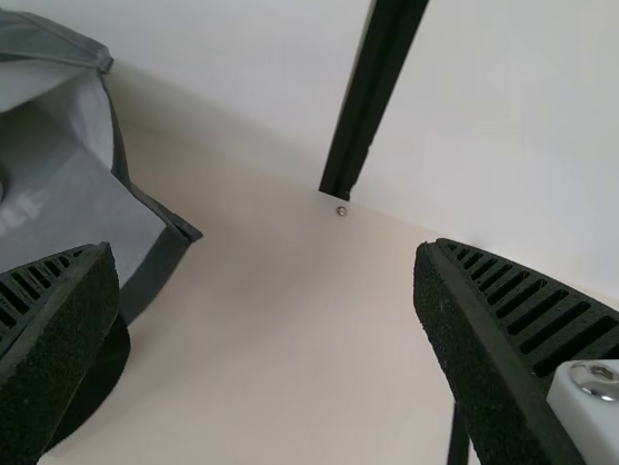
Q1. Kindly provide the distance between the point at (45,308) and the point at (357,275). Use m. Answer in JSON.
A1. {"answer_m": 0.408}

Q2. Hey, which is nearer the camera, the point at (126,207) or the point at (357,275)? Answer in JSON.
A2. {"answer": "point at (126,207)"}

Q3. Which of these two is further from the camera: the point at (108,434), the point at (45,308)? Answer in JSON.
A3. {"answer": "point at (108,434)"}

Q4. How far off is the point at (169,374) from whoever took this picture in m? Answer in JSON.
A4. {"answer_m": 0.382}

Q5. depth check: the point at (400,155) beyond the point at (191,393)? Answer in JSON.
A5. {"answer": true}

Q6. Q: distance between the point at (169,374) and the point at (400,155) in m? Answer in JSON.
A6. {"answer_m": 0.309}

